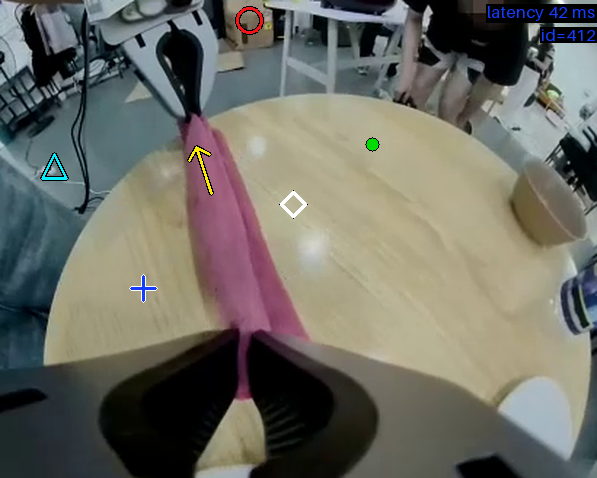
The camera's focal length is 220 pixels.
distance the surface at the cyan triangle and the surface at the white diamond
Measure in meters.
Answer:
2.259 m
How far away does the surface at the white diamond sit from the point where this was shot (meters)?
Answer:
0.198 m
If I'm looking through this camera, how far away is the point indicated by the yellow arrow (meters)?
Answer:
0.189 m
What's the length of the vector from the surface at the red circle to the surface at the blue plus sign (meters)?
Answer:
3.141 m
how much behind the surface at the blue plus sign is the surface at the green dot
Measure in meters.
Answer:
0.105 m
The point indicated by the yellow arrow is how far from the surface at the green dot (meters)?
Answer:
0.199 m
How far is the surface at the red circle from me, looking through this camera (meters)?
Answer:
1.859 m
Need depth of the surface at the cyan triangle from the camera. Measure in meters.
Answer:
1.070 m
